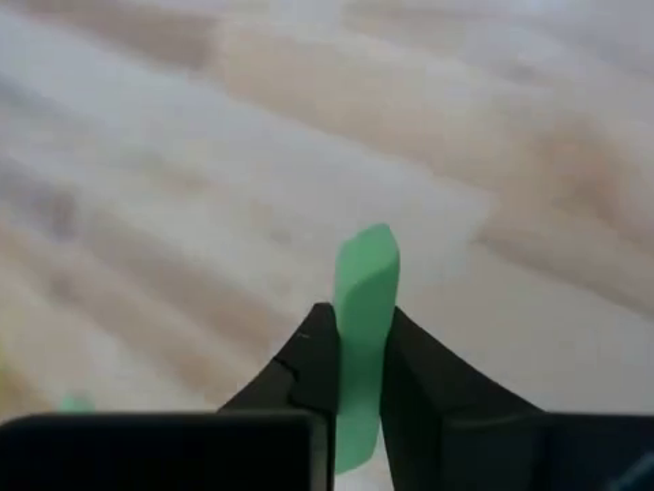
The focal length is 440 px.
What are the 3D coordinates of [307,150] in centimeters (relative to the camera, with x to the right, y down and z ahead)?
(-0.9, -4.4, 20.4)

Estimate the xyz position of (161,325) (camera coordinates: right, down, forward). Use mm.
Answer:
(-101, 49, 266)

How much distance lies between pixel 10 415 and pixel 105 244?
21.2 centimetres

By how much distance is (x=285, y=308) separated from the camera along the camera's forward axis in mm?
226

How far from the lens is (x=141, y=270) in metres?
0.265

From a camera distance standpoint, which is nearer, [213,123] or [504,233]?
[504,233]

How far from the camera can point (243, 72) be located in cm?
21.0

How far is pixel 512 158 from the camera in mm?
170

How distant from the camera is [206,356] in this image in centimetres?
25.5

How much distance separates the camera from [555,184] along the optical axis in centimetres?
16.6

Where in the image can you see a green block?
(364, 303)

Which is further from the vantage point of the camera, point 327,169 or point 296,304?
point 296,304

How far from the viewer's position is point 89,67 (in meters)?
0.251

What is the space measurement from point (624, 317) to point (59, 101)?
1.032 feet

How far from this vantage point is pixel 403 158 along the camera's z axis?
18.7 centimetres

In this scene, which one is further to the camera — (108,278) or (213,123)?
(108,278)

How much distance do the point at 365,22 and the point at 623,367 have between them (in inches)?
6.60

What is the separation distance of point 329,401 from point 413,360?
18 mm
